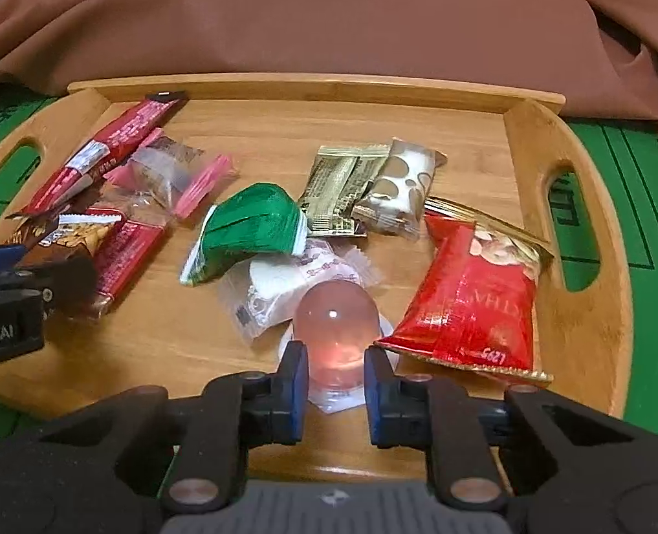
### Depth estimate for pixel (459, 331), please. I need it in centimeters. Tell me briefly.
From where the picture was taken, pixel (459, 331) is about 17 cm away.

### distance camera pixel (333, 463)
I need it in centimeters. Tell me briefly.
Along the camera's viewing axis, pixel (333, 463) is 15 cm out.

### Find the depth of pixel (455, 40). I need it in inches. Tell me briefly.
The distance between the lens and pixel (455, 40) is 12 in.

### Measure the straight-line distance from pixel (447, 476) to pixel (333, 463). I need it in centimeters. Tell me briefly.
The distance from pixel (447, 476) to pixel (333, 463) is 10 cm.

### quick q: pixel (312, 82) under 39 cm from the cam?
Yep

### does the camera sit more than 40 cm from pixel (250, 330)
Nope

